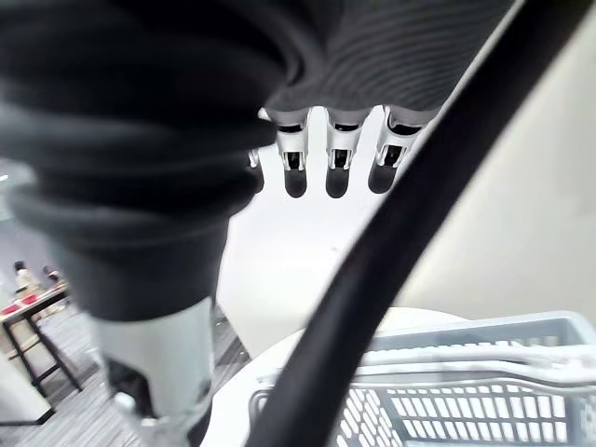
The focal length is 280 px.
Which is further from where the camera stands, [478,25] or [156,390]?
[156,390]

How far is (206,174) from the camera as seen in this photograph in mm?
69

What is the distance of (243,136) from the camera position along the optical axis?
0.07m

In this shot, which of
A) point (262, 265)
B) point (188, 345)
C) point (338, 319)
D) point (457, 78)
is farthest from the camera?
point (262, 265)

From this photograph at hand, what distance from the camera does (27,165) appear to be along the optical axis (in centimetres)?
8.0

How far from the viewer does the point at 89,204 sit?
0.07 m

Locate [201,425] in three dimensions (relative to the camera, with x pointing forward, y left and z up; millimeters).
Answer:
(142, 45, -96)

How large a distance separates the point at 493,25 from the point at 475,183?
583 millimetres

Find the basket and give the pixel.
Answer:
[485,372]

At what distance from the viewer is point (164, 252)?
0.321ft

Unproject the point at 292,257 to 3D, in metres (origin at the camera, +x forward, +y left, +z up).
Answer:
(0.816, -0.007, -0.067)

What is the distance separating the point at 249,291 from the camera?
950mm

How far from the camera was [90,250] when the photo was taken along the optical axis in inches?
3.59

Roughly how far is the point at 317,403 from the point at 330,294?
37 millimetres

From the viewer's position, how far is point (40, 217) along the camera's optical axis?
8.4cm

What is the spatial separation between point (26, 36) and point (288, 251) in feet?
2.53

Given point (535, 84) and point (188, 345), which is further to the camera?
point (188, 345)

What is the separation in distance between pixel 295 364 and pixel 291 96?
7.7 cm
